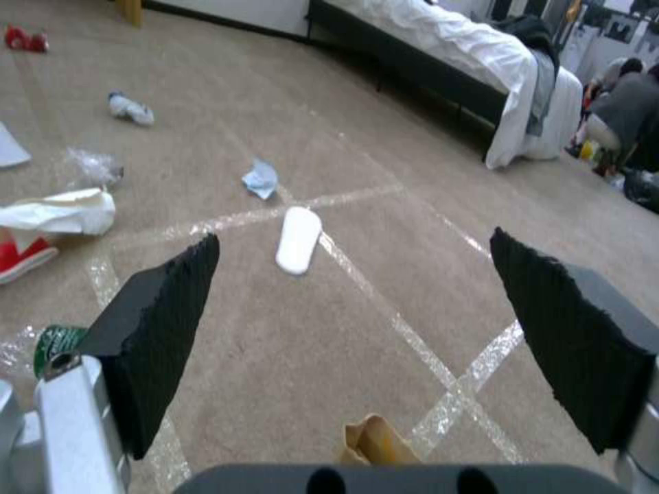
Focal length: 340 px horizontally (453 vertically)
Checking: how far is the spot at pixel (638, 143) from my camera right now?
11 feet

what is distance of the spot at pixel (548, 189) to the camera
7 feet

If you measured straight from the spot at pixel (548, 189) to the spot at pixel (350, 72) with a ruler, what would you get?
5 feet

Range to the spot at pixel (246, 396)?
2 feet

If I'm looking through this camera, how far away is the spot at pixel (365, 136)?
6 feet

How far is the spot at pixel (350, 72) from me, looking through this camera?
9 feet

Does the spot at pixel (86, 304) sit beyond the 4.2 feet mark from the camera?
no

